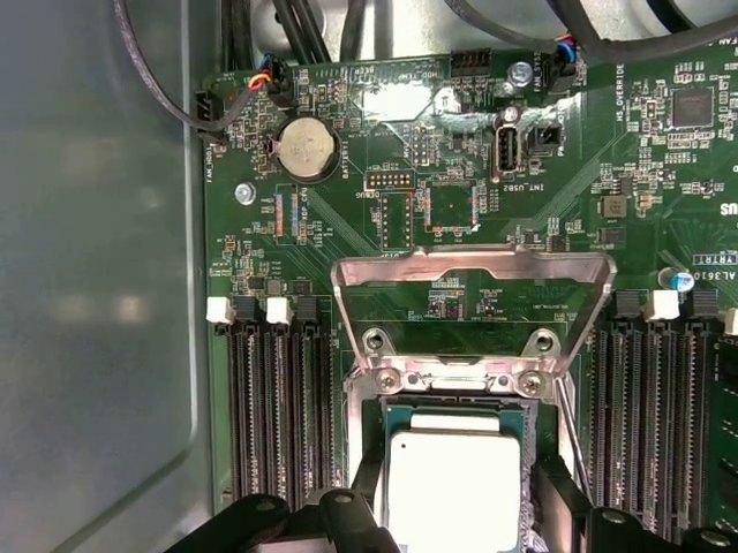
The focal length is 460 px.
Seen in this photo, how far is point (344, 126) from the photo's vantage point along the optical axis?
0.514 ft

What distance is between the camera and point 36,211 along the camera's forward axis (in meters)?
0.10

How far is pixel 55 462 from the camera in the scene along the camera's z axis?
0.10 metres

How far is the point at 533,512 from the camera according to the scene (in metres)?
0.15

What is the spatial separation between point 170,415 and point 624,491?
0.496 ft

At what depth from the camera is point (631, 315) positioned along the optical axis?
0.424 feet

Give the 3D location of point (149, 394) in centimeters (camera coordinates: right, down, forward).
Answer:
(-6.6, 3.3, 13.9)

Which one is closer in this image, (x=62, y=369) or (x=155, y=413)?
(x=62, y=369)

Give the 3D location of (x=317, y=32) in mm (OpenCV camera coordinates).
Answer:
(-18, -94, 169)

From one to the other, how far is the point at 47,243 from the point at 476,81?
5.18 inches

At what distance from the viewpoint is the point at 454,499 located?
146 millimetres

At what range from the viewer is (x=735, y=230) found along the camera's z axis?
0.462 ft

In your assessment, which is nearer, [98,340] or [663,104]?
[98,340]

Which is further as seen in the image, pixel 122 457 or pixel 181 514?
pixel 181 514

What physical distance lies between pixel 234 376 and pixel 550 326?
0.11 metres

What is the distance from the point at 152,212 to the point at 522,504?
15.1 cm

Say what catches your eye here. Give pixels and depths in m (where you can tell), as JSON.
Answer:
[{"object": "grey case wall", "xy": [104, 289], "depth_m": 0.121}, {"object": "coin battery", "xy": [308, 150], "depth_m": 0.153}, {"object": "cpu cover", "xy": [472, 267]}]

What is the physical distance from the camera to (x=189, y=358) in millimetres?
161
